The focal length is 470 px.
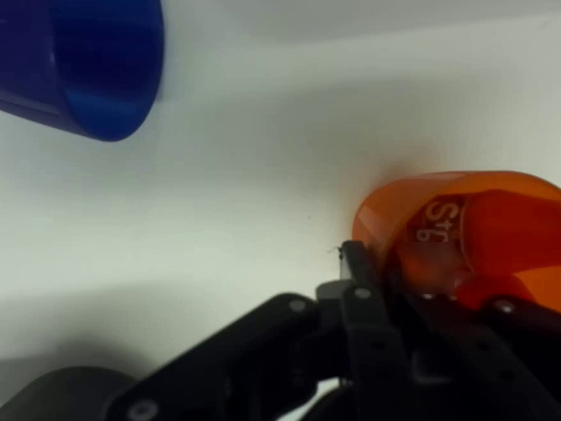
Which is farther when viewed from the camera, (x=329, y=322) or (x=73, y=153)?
(x=73, y=153)

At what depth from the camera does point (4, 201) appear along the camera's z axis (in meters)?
0.231

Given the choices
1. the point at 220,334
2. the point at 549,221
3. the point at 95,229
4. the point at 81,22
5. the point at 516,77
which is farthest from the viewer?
the point at 95,229

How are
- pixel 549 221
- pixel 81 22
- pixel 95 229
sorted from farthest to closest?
pixel 95 229 → pixel 81 22 → pixel 549 221

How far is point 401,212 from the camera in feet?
0.527

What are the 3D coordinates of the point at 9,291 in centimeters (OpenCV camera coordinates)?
(-14.0, 4.2, 24.3)

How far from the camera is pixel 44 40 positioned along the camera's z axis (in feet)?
0.481

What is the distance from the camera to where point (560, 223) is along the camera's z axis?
0.130 meters

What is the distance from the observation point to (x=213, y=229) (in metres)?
0.233

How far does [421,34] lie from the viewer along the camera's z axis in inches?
8.25

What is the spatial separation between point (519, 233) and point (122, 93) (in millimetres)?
162

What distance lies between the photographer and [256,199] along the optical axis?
0.229m

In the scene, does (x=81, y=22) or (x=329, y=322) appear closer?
(x=329, y=322)

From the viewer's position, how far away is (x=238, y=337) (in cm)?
10.7

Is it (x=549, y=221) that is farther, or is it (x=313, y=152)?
(x=313, y=152)

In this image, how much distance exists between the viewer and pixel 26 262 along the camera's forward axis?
0.239m

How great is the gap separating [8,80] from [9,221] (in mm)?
101

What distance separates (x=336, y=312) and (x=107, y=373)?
0.558 feet

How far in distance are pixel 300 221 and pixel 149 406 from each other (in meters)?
0.151

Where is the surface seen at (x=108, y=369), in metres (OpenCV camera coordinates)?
(-0.092, 0.085, 0.252)

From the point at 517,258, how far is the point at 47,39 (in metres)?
0.157

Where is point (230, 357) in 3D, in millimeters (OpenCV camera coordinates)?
(-11, 32, 101)

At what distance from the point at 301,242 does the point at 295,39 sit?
9.5 cm
